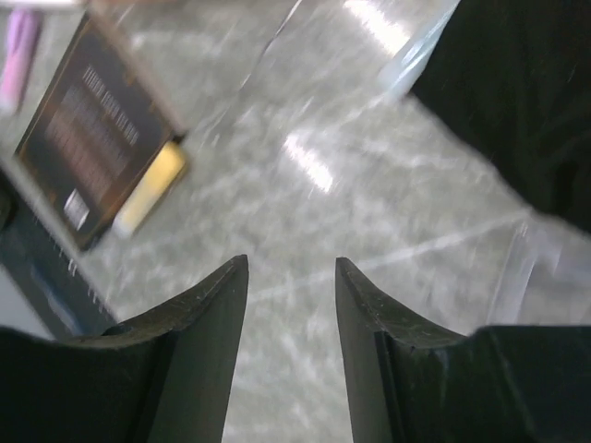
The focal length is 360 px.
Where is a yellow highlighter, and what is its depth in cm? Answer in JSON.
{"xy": [169, 163], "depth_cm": 31.6}
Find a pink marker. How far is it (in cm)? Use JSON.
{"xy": [23, 22], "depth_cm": 37.0}
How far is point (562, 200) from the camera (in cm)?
19.3
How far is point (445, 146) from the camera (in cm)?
23.5
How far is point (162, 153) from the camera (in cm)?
31.9
